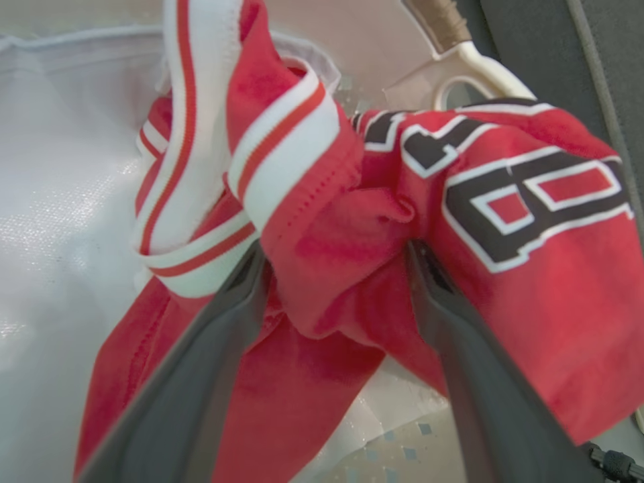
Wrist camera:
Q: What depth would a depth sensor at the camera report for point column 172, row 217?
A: 99 mm
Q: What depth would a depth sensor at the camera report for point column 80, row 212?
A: 150 mm
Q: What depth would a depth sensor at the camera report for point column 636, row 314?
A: 89 mm
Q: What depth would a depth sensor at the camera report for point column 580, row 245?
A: 84 mm
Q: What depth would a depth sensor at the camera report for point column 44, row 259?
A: 145 mm
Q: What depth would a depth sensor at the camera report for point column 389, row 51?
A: 117 mm
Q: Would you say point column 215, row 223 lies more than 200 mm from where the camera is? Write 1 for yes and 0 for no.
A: 0
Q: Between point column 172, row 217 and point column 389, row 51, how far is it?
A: 95 mm
